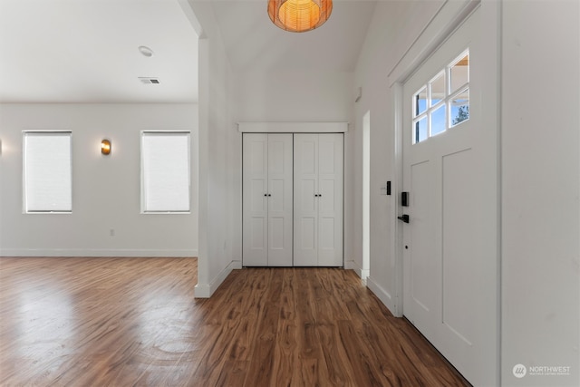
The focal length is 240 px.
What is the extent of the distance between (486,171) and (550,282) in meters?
0.51

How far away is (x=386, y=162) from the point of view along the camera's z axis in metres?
2.40

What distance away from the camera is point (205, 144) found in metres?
2.63

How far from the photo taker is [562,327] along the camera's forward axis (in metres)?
0.85

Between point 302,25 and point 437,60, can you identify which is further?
point 302,25

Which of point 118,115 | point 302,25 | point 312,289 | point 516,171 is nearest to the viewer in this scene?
point 516,171

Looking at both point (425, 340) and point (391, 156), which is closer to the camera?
point (425, 340)

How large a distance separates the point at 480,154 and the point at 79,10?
4245mm

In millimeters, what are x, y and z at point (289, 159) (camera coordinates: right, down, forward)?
(-7, -528, 3719)

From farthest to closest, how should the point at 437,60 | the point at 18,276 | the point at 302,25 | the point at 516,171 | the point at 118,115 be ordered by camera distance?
the point at 118,115 > the point at 18,276 > the point at 302,25 > the point at 437,60 > the point at 516,171

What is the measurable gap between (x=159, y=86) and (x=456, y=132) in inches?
168

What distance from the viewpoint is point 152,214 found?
4414mm

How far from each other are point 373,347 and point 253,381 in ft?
2.79

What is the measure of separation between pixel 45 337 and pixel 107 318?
38 cm

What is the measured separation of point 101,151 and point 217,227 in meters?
3.14

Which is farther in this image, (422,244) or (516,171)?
(422,244)

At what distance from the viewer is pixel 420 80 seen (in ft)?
6.30

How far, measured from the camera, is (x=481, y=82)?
1221 mm

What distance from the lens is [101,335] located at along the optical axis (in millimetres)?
1862

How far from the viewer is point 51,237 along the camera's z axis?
4445 mm

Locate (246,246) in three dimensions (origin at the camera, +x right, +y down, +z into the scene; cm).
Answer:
(-66, 82, 372)

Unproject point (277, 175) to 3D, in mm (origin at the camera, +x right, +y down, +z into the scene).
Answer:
(-188, -278, 3721)

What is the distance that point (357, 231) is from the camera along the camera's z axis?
3.49m
